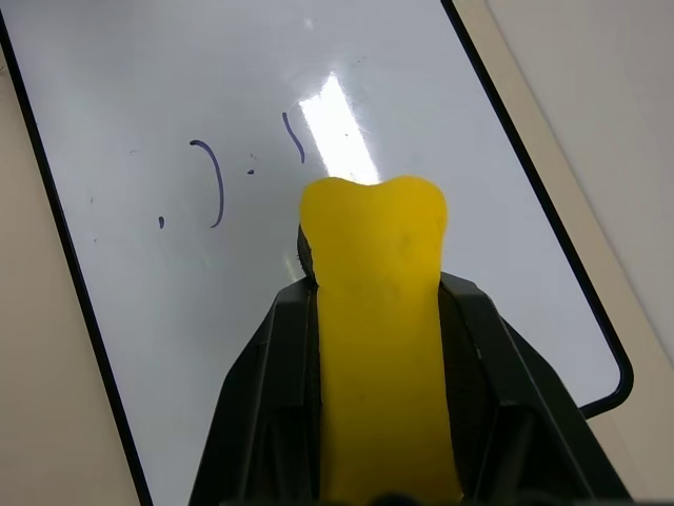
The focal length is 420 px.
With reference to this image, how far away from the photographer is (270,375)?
0.063 m

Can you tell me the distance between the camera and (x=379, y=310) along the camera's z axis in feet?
0.263

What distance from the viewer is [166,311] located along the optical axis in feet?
0.618

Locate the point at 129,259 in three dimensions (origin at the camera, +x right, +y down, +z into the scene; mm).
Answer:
(-94, 3, 193)

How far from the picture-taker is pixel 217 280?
0.190 meters

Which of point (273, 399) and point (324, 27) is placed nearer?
point (273, 399)

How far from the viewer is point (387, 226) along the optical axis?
0.285 feet

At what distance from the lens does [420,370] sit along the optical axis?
0.077m

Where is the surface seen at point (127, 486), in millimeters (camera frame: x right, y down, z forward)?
(-89, 102, 179)

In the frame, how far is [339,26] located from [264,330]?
18.9 cm

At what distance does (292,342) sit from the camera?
0.069m

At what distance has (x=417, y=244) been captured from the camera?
0.086 metres

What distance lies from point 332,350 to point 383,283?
0.055 feet

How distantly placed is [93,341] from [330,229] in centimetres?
16.1

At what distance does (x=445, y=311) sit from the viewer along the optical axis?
8.0 centimetres

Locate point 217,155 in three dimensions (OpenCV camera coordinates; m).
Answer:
(-0.055, -0.047, 0.199)

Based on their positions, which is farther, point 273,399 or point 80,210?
point 80,210

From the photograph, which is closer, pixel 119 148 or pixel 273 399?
pixel 273 399

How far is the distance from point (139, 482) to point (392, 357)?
0.162 metres
